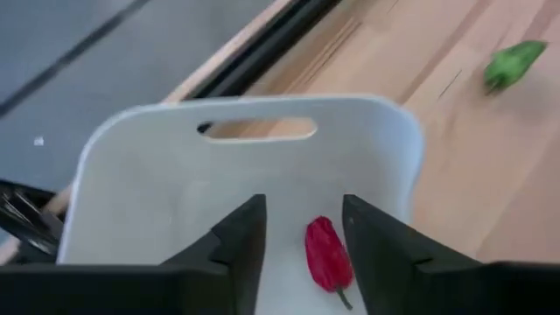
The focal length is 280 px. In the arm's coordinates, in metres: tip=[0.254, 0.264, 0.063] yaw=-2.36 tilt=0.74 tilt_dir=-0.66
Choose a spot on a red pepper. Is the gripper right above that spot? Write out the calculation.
Red pepper: pixel (328, 255)
Where the gripper would land: (311, 232)
Offset right in the image ~ 0.009 m
Offset up in the image ~ -0.013 m
Image right, in the arm's axes = (cos(yaw), sin(yaw)) = (cos(-2.36), sin(-2.36)) = (-0.710, -0.704)
Image up, in the arm's axes = (-sin(yaw), cos(yaw)) = (0.704, -0.710)
Move = offset right * image right + offset up * image up = 0.009 * (-0.710, -0.704) + (-0.013) * (0.704, -0.710) = (-0.016, 0.003) m
New position = tip + move = (0.254, 0.264) + (-0.016, 0.003) = (0.238, 0.267) m
Length of the move = sqrt((-0.016)**2 + 0.003**2) = 0.016 m
Lined up (within 0.02 m)? 0.016 < 0.02, so yes
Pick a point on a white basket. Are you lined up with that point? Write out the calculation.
White basket: pixel (158, 187)
Where the gripper would land: (311, 232)
Offset right in the image ~ -0.086 m
Offset up in the image ~ 0.022 m
Image right, in the arm's axes = (cos(yaw), sin(yaw)) = (cos(-2.36), sin(-2.36)) = (-0.710, -0.704)
Image up, in the arm's axes = (-sin(yaw), cos(yaw)) = (0.704, -0.710)
Move = offset right * image right + offset up * image up = -0.086 * (-0.710, -0.704) + 0.022 * (0.704, -0.710) = (0.077, 0.045) m
New position = tip + move = (0.254, 0.264) + (0.077, 0.045) = (0.331, 0.309) m
Length of the move = sqrt(0.077**2 + 0.045**2) = 0.089 m
Lined up (within 0.02 m)? 0.089 >= 0.02, so no
